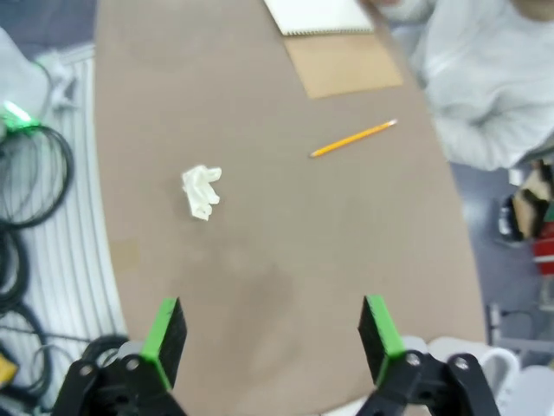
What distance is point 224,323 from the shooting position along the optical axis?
41.5cm

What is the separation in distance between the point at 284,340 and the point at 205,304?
0.401 feet

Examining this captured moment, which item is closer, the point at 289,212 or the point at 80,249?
the point at 289,212

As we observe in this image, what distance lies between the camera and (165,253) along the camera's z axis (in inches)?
16.33

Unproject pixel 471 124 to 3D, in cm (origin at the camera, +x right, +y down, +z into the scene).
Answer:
(41.3, -19.8, 56.1)

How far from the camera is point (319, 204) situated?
468 mm

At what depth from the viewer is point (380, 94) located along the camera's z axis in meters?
0.527

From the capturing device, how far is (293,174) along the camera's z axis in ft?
1.536

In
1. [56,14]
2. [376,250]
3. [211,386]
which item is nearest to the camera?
[211,386]

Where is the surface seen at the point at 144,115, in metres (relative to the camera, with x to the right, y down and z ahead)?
(-0.205, -0.157, 0.440)

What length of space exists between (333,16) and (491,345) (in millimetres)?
1932

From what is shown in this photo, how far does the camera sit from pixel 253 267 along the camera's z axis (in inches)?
17.12

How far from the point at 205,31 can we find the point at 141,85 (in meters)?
0.154

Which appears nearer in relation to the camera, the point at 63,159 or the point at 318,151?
the point at 318,151

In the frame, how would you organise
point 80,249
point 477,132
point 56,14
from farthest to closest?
point 56,14 > point 477,132 > point 80,249

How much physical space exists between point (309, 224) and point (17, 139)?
636 mm

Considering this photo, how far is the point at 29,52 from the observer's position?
1.199 m

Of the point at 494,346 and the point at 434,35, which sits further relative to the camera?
the point at 494,346

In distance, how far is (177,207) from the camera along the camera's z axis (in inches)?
16.85

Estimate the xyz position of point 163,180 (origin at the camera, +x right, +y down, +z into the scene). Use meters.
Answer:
(-0.163, -0.053, 0.430)

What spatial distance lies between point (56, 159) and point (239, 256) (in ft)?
1.454

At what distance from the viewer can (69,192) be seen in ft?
1.731

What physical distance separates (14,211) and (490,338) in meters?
2.229
